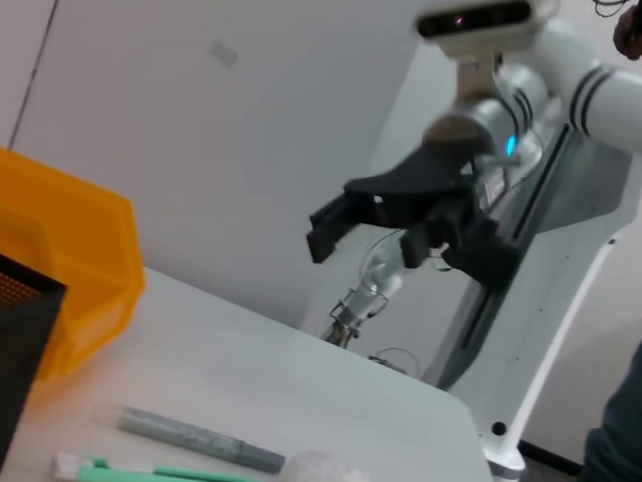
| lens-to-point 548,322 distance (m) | 1.9 |
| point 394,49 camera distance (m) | 0.8 |
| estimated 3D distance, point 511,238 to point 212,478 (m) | 1.7 |
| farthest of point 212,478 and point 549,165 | point 549,165 |
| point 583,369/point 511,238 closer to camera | point 511,238 |
